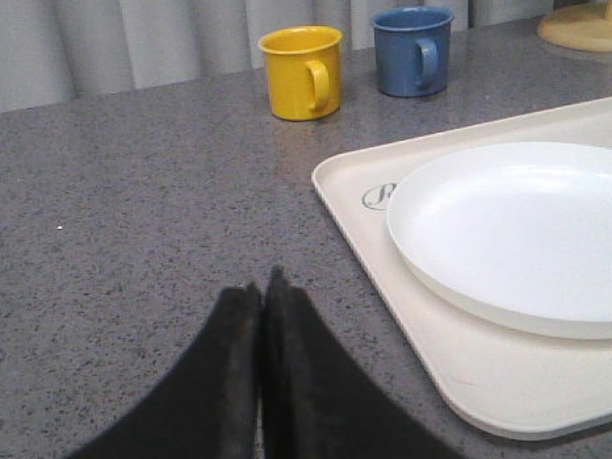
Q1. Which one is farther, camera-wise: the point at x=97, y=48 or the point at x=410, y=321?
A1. the point at x=97, y=48

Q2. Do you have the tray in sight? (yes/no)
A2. yes

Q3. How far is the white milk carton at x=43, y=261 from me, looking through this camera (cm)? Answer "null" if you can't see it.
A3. null

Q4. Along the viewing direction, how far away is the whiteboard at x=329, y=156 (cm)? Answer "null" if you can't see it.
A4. null

